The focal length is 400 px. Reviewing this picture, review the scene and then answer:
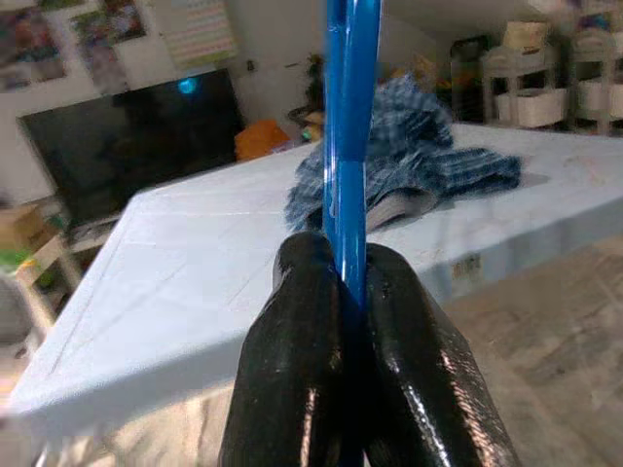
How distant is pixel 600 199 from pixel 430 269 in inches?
7.87

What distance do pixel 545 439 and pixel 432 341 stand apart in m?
1.198

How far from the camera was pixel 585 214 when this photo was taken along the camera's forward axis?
0.378 metres

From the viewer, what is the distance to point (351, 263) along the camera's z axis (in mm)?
75

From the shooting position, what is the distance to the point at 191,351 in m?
0.310

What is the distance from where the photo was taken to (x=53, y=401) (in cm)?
28.7

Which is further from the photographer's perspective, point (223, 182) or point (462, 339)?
point (223, 182)

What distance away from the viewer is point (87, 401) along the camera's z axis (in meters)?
0.291

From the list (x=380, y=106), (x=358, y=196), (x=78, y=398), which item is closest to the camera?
(x=358, y=196)

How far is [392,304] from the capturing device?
0.066 metres

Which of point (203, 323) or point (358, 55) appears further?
point (203, 323)

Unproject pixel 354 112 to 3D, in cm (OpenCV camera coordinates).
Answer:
(0.8, -2.6, 8.2)

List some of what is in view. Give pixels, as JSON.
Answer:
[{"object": "thin blue plastic hanger", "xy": [346, 146]}]

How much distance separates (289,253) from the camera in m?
0.082

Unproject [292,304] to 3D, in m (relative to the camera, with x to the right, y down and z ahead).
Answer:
(-0.004, 0.011, 0.065)

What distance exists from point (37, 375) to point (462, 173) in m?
0.466

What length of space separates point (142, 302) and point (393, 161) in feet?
1.103

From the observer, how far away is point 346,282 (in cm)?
7.4
